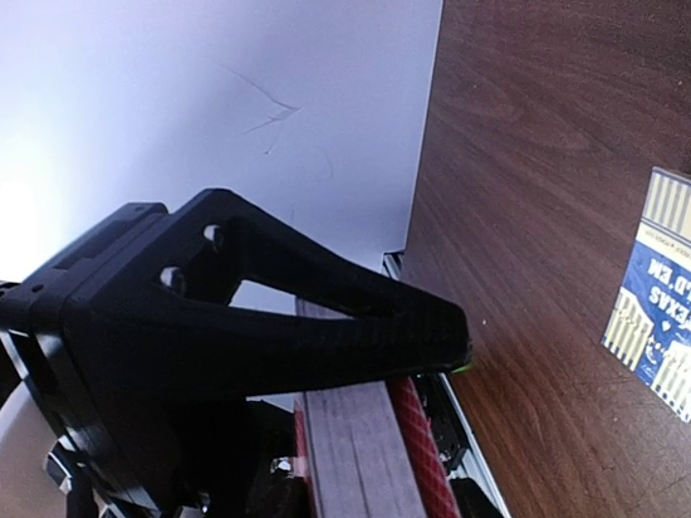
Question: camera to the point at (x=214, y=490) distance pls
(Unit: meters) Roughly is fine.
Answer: 0.12 meters

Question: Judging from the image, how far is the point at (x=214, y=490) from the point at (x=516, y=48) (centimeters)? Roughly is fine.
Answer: 32 centimeters

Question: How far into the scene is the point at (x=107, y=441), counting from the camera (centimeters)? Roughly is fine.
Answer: 8 centimeters

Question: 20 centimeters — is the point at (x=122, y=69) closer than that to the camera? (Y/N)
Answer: N

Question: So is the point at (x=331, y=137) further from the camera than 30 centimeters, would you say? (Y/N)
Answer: Y

